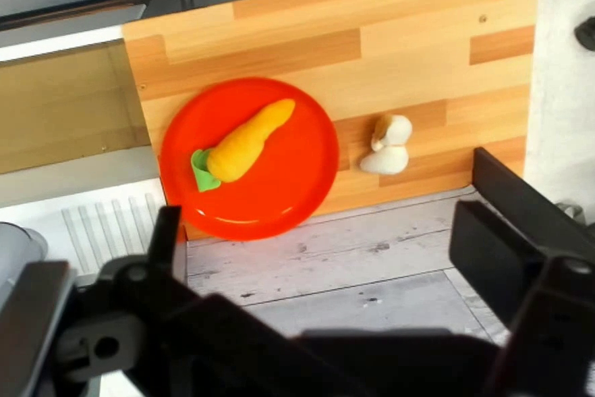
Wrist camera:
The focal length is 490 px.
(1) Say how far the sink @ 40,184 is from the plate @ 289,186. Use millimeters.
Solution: They're about 294 millimeters apart.
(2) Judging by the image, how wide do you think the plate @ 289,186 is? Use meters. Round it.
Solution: Somewhere near 0.20 meters.
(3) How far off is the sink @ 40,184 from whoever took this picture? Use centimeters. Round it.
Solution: Roughly 59 centimeters from the viewpoint.
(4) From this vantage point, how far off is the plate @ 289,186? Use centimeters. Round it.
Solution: 55 centimeters from the camera.
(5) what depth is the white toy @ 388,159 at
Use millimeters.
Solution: Maybe 541 millimeters.
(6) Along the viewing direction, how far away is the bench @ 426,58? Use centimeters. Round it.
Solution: About 52 centimeters from the camera.
